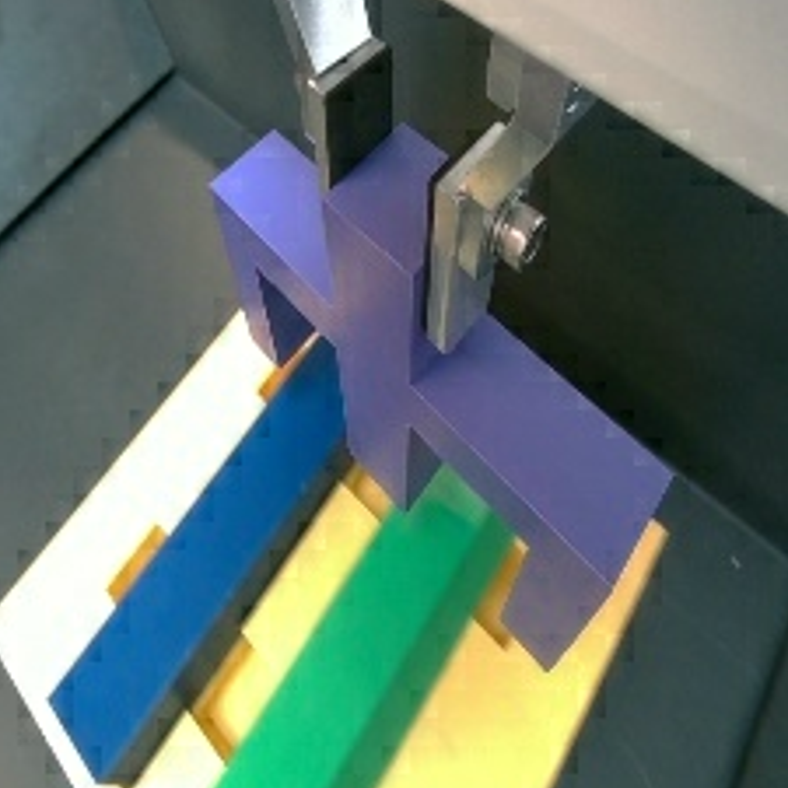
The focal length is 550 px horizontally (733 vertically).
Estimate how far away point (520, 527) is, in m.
0.15
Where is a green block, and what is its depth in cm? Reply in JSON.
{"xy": [316, 754], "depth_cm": 20.3}
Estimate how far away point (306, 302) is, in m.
0.18
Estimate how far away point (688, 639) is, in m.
0.28
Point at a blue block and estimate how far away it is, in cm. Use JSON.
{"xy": [173, 628], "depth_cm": 22.5}
